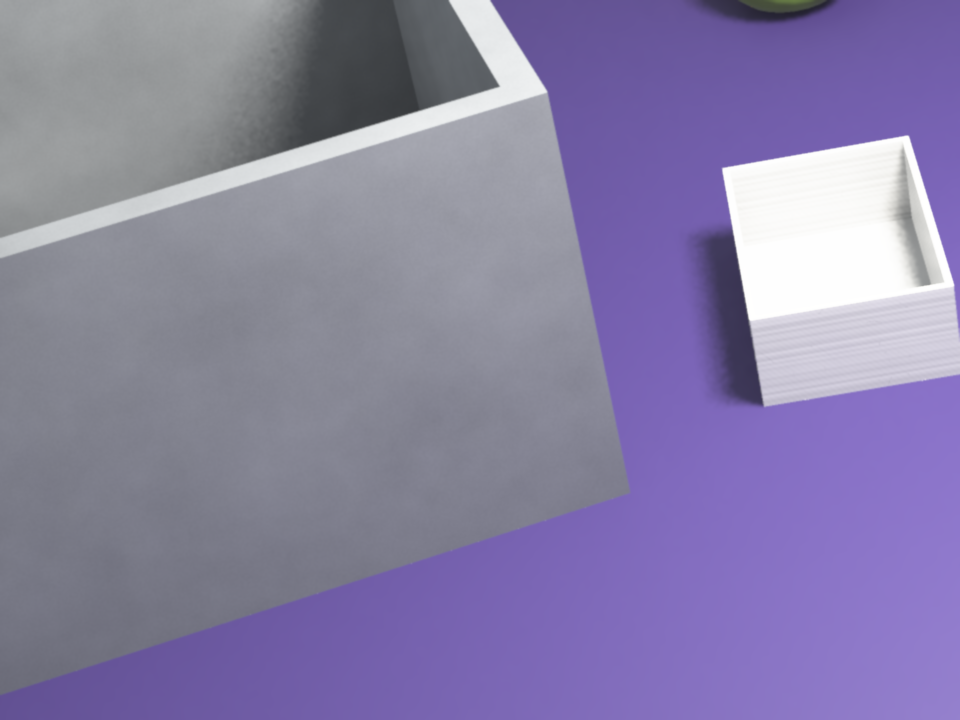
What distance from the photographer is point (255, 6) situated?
3.491 feet

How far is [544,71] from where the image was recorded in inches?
47.47

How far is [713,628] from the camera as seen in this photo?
0.86 metres

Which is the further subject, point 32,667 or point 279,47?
point 279,47

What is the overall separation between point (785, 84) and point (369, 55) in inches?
7.72

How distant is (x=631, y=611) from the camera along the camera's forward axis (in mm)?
877

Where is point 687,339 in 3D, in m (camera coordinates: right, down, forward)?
(0.082, -0.008, 1.003)

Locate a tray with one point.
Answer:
(840, 254)

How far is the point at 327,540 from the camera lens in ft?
2.98

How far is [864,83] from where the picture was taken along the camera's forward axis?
3.734ft

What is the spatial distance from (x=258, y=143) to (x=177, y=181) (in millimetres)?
39

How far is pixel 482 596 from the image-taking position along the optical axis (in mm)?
899

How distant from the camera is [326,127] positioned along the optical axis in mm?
1102

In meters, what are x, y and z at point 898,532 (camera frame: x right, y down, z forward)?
(0.146, 0.060, 0.884)

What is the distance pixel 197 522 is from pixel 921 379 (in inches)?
10.86

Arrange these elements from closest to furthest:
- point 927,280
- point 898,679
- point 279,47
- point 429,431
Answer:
point 898,679, point 429,431, point 927,280, point 279,47

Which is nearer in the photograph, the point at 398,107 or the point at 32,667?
the point at 32,667

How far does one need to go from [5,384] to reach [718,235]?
1.123ft
